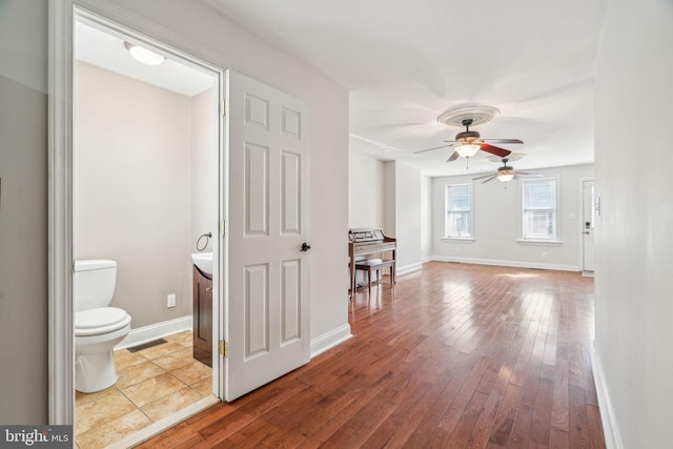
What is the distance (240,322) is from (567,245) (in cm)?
780

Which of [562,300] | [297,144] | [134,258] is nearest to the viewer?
[297,144]

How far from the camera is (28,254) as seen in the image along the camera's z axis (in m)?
1.24

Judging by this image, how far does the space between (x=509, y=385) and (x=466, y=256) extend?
6.67 m

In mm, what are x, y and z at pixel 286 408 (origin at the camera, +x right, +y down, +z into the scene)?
(-311, 1146, 1892)

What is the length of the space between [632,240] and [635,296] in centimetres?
23

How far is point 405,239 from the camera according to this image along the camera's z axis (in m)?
6.90

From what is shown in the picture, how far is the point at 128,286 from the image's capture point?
2.81m

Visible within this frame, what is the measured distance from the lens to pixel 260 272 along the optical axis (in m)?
2.12

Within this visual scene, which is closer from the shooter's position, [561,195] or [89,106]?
[89,106]

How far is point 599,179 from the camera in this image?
2.32 metres

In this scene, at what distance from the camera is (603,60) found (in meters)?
2.03

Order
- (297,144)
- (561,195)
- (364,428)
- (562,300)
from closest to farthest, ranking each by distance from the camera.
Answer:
(364,428)
(297,144)
(562,300)
(561,195)

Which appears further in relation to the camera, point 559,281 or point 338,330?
point 559,281

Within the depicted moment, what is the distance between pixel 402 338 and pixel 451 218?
20.8ft

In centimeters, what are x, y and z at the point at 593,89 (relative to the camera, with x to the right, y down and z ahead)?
(241, -126, 285)

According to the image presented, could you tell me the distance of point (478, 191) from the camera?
8172 mm

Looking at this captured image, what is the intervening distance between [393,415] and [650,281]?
145 centimetres

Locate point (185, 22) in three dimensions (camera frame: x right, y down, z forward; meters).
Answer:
(-0.87, -1.16, 1.74)

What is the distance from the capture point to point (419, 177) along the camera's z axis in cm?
756

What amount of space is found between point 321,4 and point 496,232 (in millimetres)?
7564

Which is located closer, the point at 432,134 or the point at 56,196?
the point at 56,196

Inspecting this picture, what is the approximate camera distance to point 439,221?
8836 millimetres
